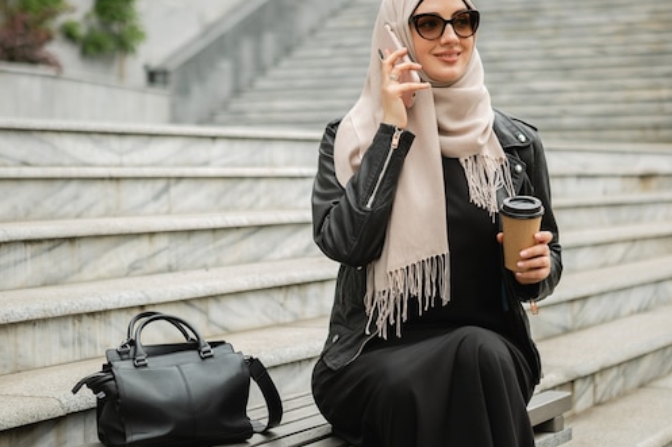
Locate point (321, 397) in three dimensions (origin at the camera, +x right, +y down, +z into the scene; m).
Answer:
(-0.04, 0.47, 3.19)

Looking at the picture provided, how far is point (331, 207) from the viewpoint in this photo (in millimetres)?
3104

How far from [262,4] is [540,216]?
11.7 metres

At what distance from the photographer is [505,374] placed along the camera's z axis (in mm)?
2897

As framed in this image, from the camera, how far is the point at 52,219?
475 cm

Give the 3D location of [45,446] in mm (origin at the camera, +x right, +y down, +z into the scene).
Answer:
(-782, 600, 3175)

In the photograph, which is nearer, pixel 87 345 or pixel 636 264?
pixel 87 345

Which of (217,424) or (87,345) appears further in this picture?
(87,345)

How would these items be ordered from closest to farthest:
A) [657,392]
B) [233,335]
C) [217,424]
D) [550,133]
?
1. [217,424]
2. [233,335]
3. [657,392]
4. [550,133]

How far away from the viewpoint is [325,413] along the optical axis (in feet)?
10.5

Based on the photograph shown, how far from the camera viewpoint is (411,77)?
305cm

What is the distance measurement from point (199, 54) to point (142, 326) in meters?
10.3

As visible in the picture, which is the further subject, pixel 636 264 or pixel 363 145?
pixel 636 264

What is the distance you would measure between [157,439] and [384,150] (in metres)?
0.92

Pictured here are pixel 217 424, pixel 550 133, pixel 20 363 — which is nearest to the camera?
pixel 217 424

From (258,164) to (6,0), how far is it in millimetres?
6514

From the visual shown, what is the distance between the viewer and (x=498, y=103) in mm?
12421

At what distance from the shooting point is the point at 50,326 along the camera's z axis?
369 cm

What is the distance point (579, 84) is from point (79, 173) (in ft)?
28.6

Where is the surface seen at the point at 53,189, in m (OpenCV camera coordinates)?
(-1.14, -0.14, 4.74)

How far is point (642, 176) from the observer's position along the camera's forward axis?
8.47 meters

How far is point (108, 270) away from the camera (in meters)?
4.46

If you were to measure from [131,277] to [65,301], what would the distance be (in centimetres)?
80
